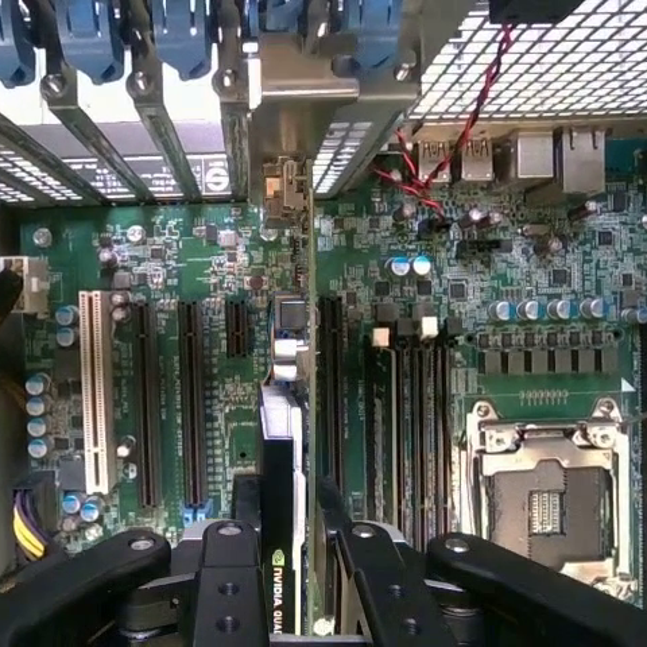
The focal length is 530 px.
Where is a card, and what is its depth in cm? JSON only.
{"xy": [281, 430], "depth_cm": 14.5}
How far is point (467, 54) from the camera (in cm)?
14.1
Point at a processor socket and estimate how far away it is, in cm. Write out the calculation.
Pixel: (545, 494)
Edges: (457, 502), (628, 498)
Size in pixels = √((628 - 457)² + (502 - 498)²) = 171 px
True size ≈ 7.7 cm
Distance = focal length · true size / size in pixels = 530 · 7.7 / 171 = 23.9 cm
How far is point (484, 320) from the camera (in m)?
0.234
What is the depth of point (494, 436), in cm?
23.1
